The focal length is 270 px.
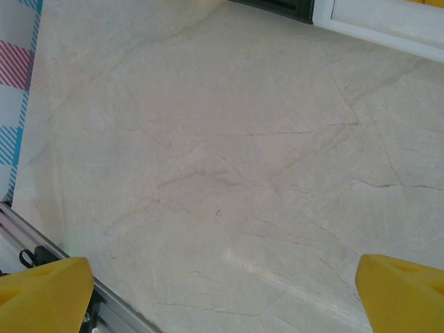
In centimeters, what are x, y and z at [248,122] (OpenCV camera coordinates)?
(3.0, -4.6, 27.8)

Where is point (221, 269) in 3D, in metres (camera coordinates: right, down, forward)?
(0.003, 0.107, 0.288)

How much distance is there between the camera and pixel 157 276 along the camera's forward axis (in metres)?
0.339

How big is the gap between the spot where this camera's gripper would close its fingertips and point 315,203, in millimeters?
167

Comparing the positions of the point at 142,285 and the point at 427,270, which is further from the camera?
the point at 142,285

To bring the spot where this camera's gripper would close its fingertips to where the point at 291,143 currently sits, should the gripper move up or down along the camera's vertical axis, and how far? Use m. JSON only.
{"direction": "up", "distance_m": 0.057}

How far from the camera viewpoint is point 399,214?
8.02 inches

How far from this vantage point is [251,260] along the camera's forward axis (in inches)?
10.59

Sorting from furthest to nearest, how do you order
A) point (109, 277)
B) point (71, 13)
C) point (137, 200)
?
point (71, 13) → point (109, 277) → point (137, 200)

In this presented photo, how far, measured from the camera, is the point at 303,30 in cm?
25.0

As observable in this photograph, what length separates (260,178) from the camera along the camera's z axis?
0.878ft

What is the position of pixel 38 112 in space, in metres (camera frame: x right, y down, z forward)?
(-0.359, -0.110, 0.538)

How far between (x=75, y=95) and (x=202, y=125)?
284 mm

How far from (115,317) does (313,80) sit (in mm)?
394

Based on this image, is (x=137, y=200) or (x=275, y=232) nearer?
(x=275, y=232)

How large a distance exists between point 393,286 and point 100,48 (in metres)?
0.480

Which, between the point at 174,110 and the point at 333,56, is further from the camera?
the point at 174,110

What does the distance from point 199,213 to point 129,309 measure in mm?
181

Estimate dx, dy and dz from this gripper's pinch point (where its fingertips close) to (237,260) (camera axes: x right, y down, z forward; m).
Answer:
(0.018, 0.060, 0.185)

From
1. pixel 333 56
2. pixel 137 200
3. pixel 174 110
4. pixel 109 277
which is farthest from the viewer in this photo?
pixel 109 277

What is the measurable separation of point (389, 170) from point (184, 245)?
0.222 metres

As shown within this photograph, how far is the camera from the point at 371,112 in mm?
217

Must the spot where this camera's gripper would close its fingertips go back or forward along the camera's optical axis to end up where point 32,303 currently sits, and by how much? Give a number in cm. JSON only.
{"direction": "back", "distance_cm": 2.7}

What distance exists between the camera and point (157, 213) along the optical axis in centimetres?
34.3

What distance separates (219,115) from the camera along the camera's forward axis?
29.7cm

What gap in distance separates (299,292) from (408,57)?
211mm

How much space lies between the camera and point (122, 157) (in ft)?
1.268
